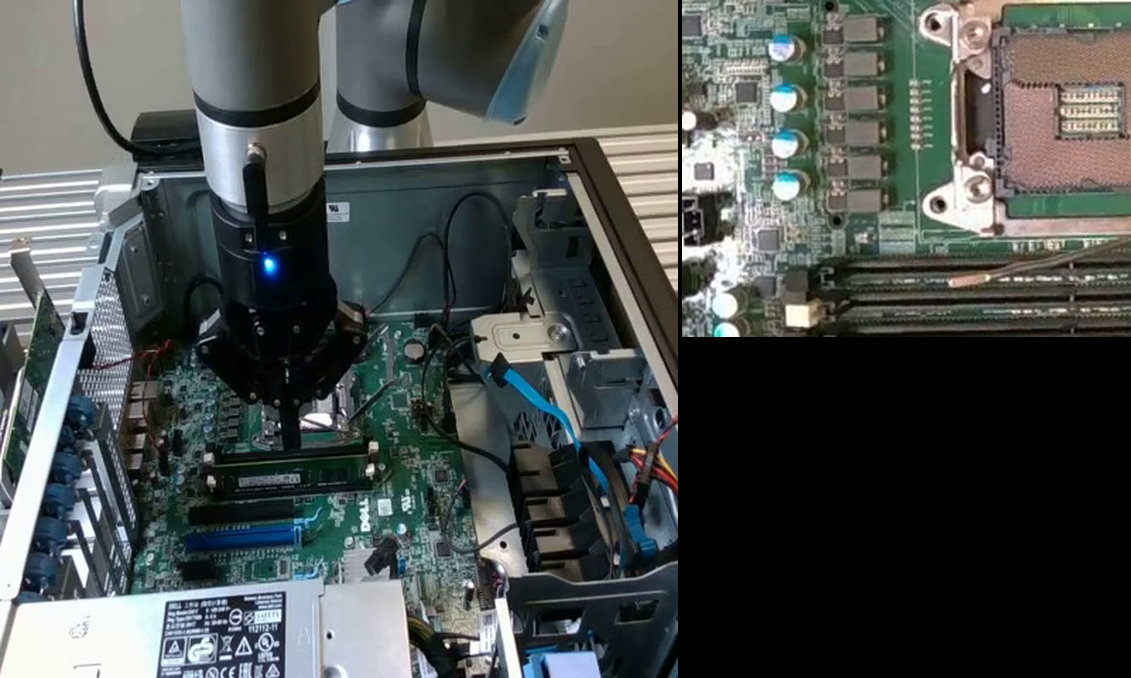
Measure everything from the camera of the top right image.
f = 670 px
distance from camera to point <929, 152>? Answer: around 211 millimeters
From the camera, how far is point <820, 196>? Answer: around 218 millimeters
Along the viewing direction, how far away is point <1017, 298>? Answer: around 207 millimeters
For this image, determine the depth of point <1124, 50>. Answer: around 197 millimeters
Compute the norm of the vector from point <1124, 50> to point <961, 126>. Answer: around 55 millimeters
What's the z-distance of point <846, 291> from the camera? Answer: around 216 millimeters
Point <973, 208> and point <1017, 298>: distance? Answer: around 32 millimeters
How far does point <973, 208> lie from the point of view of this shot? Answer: around 206 millimeters
